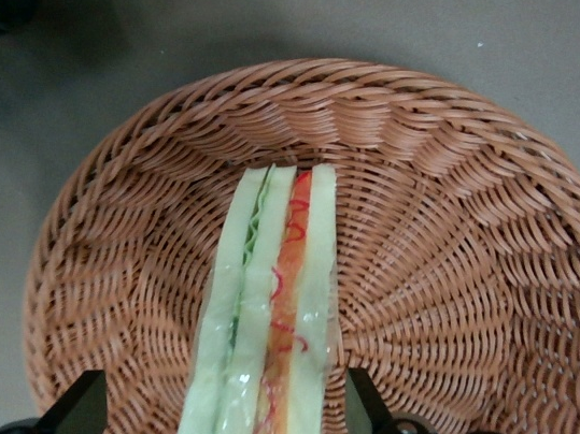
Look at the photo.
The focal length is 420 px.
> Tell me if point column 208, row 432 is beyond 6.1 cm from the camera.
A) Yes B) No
A
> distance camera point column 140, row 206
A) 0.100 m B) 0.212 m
B
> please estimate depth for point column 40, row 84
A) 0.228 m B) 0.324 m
A
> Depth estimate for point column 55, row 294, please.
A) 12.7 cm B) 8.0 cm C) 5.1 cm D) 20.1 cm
D
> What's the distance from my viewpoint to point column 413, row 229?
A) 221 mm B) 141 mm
A
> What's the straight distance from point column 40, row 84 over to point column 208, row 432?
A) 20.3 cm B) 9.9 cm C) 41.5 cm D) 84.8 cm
A
